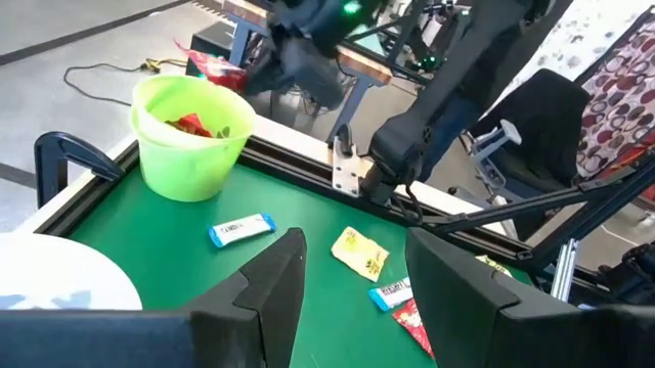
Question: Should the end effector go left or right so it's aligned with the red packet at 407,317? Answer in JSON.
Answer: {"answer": "right"}

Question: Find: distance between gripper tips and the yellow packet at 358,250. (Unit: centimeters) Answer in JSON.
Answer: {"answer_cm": 39.6}

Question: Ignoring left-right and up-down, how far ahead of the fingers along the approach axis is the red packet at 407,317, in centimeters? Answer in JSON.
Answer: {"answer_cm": 25.4}

